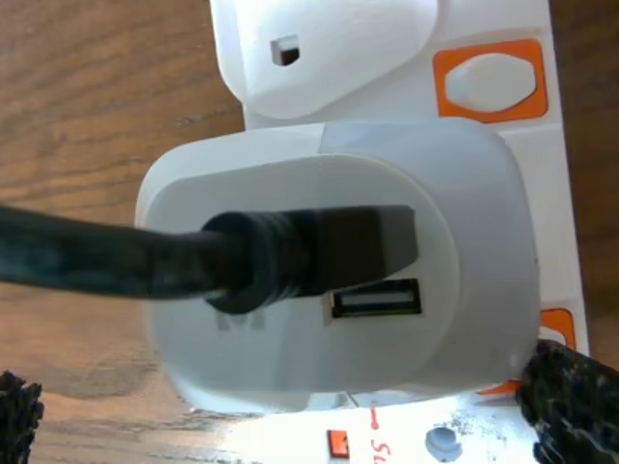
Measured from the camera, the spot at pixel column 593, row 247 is 4.7 inches away.
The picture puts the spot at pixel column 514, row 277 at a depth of 2.9 inches.
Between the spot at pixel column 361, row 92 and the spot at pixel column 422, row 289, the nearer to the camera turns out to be the spot at pixel column 422, row 289.
